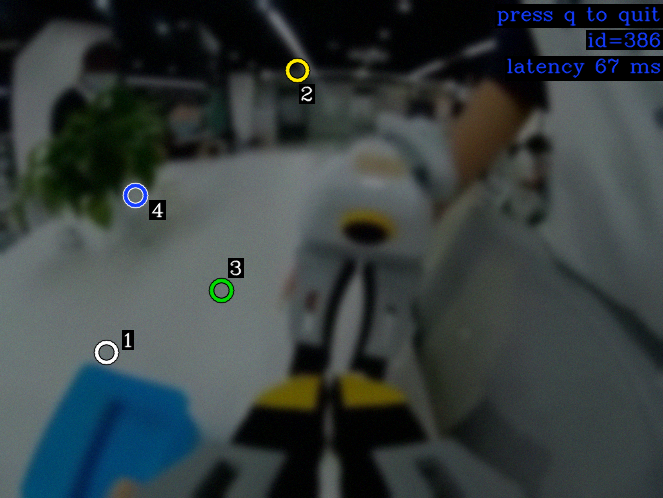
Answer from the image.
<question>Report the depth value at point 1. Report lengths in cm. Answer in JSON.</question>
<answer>{"estimate_cm": 23.9}</answer>
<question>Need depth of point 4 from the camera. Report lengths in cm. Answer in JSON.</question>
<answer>{"estimate_cm": 85.4}</answer>
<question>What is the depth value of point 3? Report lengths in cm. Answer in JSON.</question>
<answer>{"estimate_cm": 37.2}</answer>
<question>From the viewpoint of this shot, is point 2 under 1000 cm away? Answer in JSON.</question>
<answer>{"estimate": true}</answer>
